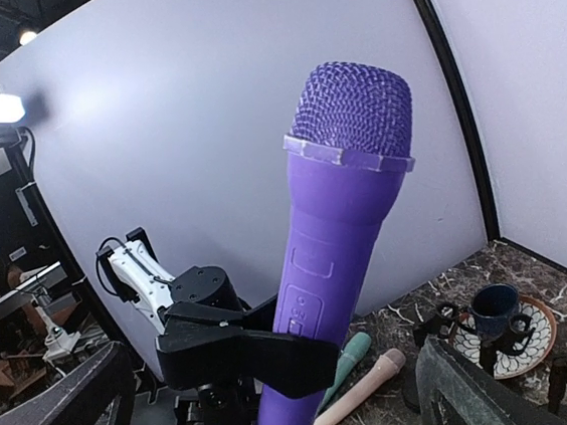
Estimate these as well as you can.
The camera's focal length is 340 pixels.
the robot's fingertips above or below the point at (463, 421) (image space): above
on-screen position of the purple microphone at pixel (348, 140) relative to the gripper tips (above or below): above
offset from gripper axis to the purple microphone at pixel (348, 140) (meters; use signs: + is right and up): (+0.024, +0.054)
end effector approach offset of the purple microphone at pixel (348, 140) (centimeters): 4.6
